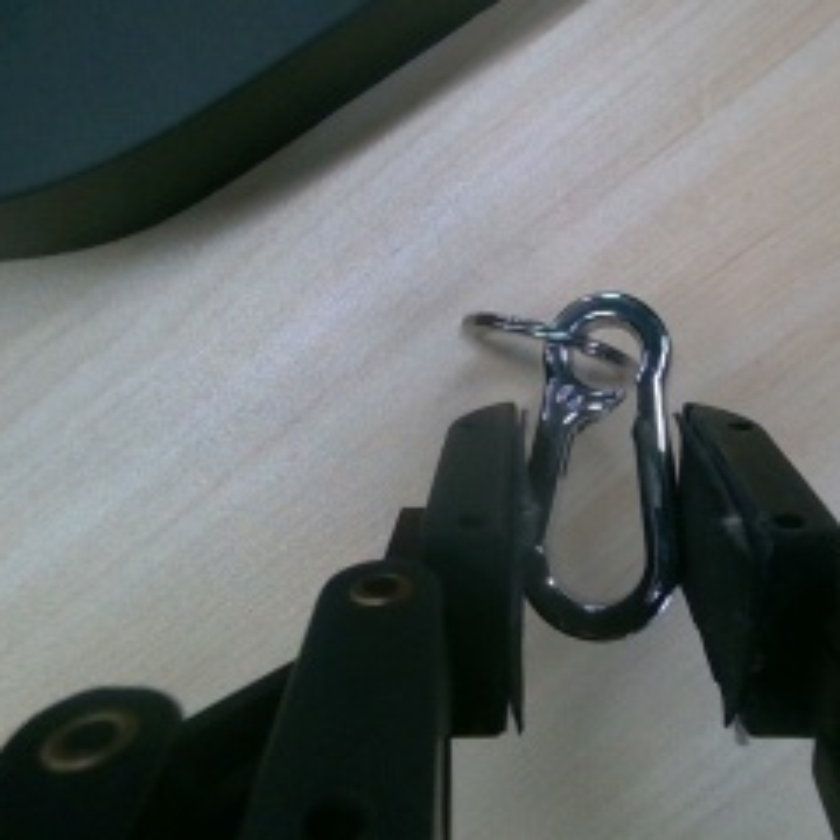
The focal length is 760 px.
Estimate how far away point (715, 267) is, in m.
0.15
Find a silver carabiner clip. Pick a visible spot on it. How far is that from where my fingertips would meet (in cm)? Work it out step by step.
Where the fingertips would meet: pixel (593, 470), depth ~ 11.4 cm
Silver carabiner clip: pixel (575, 404), depth ~ 11.1 cm
Ahead = object depth - fingertip depth = 11.1 - 11.4 = -0.3 cm
Right of the fingertips ~ -0.3 cm
Down from the fingertips ~ -1.0 cm
Straight-line distance = sqrt(ahead**2 + right**2 + down**2) = sqrt((-0.3)**2 + (-0.3)**2 + (-1.0)**2) = 1.1 cm
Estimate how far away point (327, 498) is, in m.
0.14
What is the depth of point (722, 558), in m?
0.09
